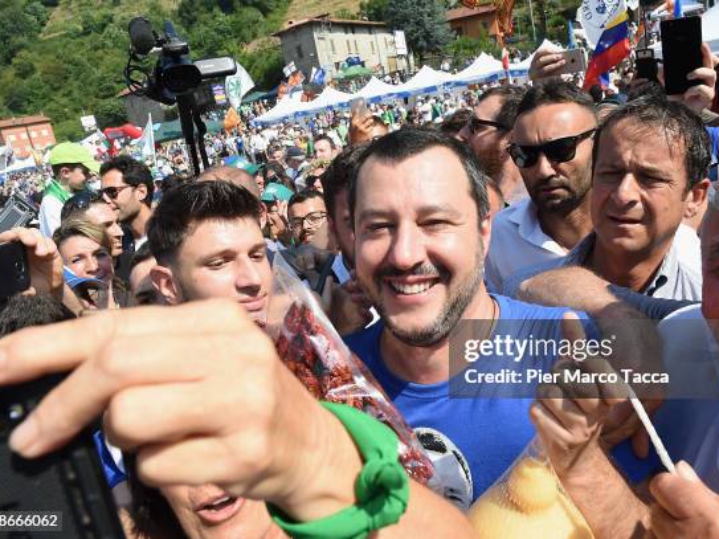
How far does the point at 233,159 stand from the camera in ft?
26.5

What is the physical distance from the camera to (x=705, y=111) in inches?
147

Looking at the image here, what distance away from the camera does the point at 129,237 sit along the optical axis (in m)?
5.96

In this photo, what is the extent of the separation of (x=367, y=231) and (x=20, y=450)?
130cm

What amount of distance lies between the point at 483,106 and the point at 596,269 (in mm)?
2069

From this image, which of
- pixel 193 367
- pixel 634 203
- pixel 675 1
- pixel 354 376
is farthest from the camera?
pixel 675 1

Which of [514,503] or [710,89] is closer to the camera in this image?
[514,503]

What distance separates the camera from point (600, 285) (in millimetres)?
1790

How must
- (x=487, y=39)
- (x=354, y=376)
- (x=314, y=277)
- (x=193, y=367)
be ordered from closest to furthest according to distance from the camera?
(x=193, y=367) → (x=354, y=376) → (x=314, y=277) → (x=487, y=39)

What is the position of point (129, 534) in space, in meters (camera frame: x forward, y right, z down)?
(1.65, -0.61, 0.70)

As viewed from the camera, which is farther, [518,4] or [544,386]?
[518,4]

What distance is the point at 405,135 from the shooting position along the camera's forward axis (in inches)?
77.3

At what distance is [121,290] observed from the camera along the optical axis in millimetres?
4173

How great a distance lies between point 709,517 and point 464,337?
91 cm

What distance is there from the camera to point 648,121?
2292 millimetres

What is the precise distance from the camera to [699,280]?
7.46 feet

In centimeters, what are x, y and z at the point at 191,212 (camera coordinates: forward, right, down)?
(264, -71, -24)

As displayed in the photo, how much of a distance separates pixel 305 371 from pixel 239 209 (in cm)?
145

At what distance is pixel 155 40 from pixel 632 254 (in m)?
3.70

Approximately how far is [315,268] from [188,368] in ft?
7.71

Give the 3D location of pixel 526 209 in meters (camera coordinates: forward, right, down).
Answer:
(3.19, 0.87, -0.31)

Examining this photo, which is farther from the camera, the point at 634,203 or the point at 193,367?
the point at 634,203

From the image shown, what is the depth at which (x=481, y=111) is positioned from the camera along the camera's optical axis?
13.8 feet
